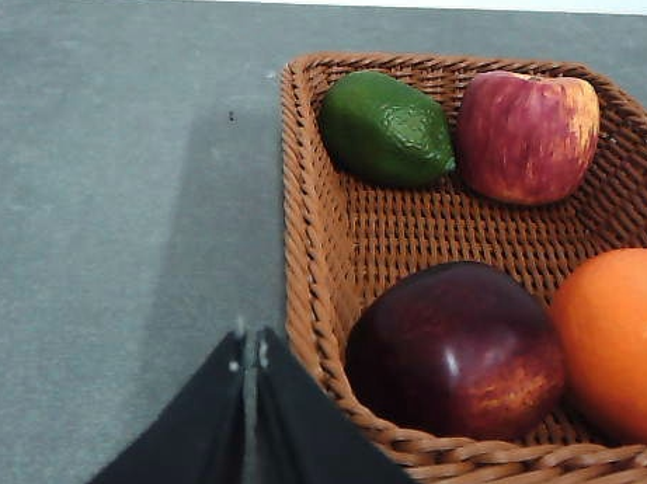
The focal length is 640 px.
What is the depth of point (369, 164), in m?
0.358
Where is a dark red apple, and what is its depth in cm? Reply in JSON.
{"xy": [456, 351], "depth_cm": 19.4}
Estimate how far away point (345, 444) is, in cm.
8.4
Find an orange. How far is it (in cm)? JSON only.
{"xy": [629, 344], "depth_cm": 20.4}
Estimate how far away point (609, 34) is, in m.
0.661
